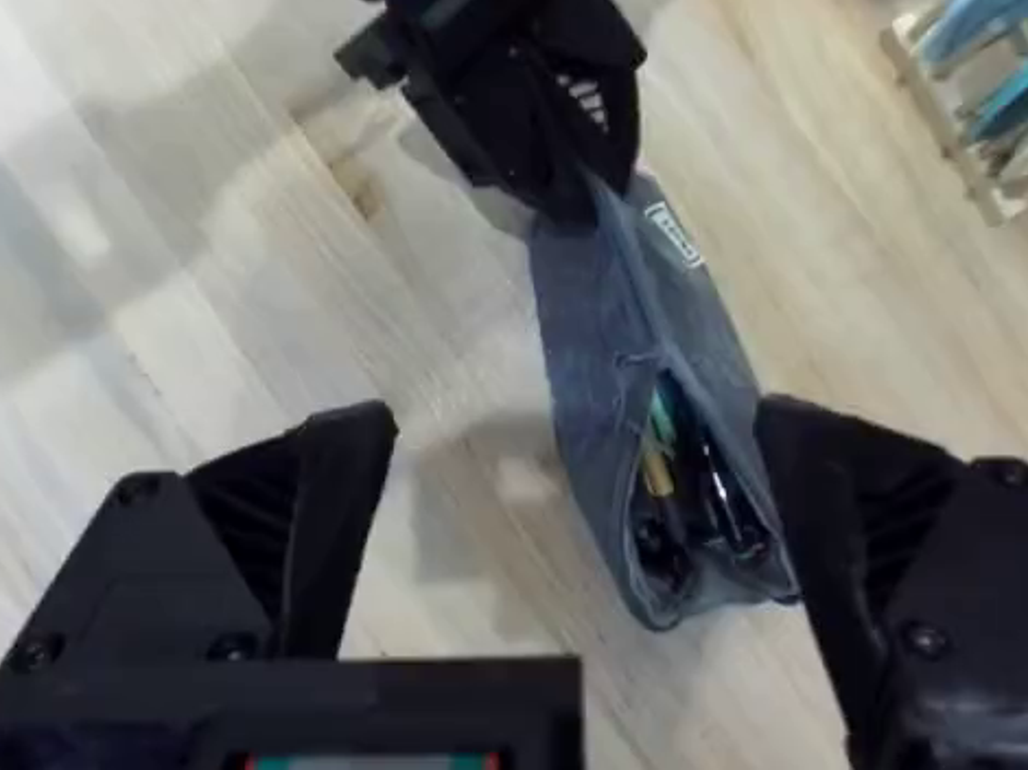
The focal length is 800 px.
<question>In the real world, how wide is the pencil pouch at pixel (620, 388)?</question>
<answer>10 centimeters.</answer>
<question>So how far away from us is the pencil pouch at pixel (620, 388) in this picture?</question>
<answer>36 centimeters.</answer>
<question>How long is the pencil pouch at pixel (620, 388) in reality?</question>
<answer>21 centimeters.</answer>
